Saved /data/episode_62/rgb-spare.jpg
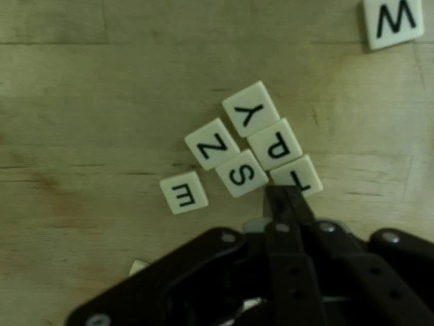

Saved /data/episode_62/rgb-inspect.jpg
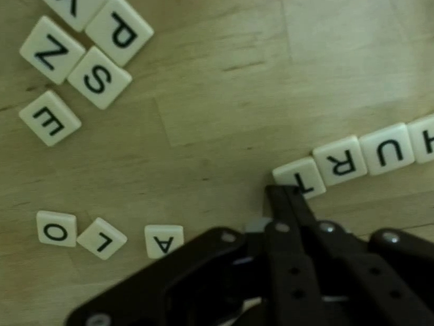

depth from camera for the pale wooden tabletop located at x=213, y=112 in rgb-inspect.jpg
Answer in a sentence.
The pale wooden tabletop located at x=213, y=112 in rgb-inspect.jpg sits about 158 mm away.
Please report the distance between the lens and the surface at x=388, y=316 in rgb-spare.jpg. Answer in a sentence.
It's about 80 mm away.
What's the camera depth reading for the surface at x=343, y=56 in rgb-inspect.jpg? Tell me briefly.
Maybe 145 mm.
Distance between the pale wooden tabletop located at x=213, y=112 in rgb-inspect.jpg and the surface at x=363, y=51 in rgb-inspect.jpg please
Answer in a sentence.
I get 61 mm.
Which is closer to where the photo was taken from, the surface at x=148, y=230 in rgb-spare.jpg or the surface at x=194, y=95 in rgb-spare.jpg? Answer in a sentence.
That would be the surface at x=194, y=95 in rgb-spare.jpg.
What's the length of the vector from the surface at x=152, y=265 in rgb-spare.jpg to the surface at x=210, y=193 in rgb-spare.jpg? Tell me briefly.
Straight line: 83 mm.
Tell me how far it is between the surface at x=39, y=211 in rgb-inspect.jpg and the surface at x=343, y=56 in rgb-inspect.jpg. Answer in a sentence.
My estimate is 153 mm.
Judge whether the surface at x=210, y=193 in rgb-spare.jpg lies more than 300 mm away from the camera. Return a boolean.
false
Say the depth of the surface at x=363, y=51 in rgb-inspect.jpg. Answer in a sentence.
The camera is 144 mm from the surface at x=363, y=51 in rgb-inspect.jpg.
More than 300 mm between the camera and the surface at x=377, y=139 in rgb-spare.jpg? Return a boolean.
false
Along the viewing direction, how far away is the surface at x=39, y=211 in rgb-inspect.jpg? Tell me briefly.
Depth: 186 mm.
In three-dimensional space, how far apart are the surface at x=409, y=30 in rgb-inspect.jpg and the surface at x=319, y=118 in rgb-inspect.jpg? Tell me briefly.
Close to 43 mm.
